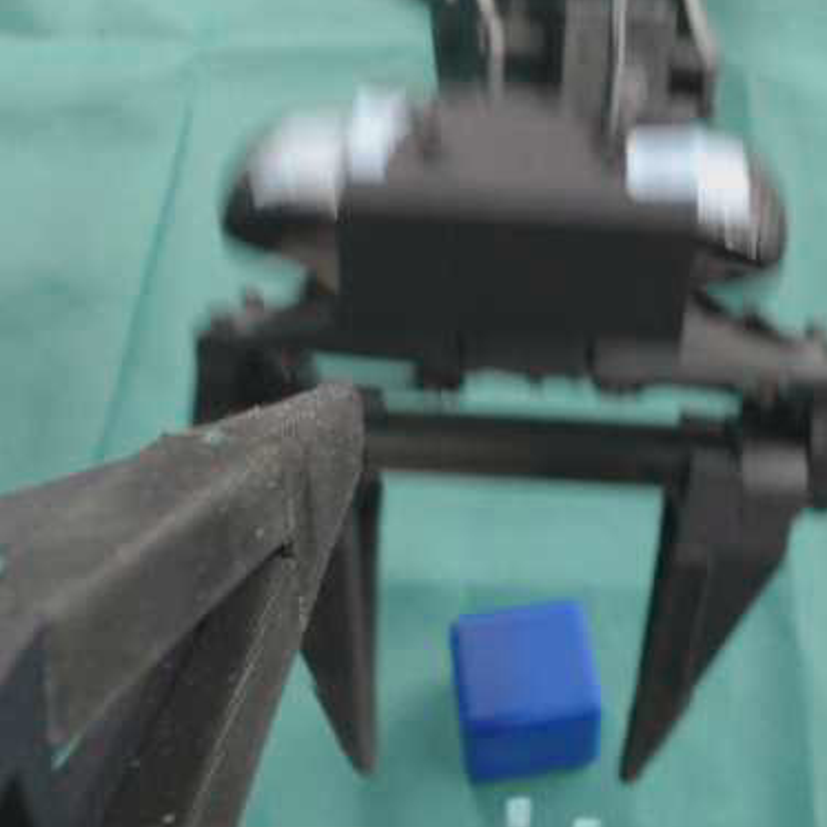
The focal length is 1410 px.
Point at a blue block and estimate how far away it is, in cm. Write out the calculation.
Position in the image: (528, 686)
Edge pixels: (515, 606), (538, 778)
Size in the image = √((538 - 515)² + (778 - 606)²) = 174 px
Physical size ≈ 5.2 cm
Depth = focal length · physical size / size in the image = 1410 · 5.2 / 174 = 42.1 cm
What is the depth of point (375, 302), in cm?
24.0
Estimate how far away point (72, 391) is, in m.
0.496
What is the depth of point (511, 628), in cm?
40.0
